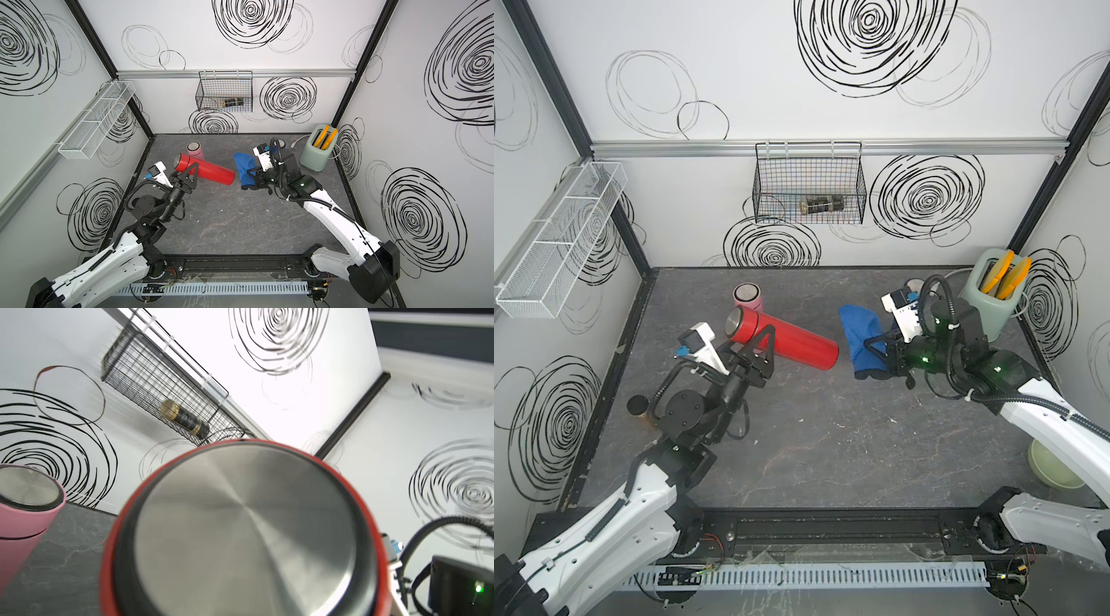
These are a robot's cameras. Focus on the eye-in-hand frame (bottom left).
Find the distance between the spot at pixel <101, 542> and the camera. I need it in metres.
0.494m.

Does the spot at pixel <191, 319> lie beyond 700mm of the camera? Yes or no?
No.

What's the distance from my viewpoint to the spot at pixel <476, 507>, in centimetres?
61.2cm.

